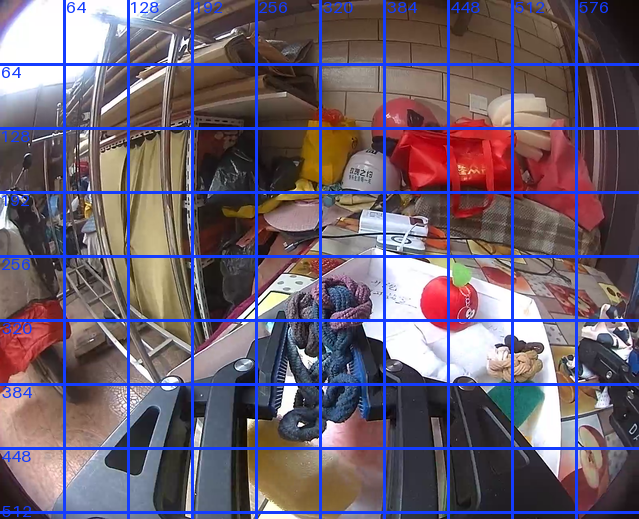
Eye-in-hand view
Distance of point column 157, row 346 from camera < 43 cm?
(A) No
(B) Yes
A
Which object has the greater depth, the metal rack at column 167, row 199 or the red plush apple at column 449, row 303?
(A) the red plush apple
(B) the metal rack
B
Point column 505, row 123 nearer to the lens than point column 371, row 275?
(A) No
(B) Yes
A
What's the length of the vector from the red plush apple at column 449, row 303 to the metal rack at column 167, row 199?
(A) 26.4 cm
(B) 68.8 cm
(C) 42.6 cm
B
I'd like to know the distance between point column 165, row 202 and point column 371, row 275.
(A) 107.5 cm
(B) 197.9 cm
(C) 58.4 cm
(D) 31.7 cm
C
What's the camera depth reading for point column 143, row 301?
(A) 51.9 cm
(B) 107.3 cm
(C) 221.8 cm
B
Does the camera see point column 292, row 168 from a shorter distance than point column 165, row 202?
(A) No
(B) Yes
A
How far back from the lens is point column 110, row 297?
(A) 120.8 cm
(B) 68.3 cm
A
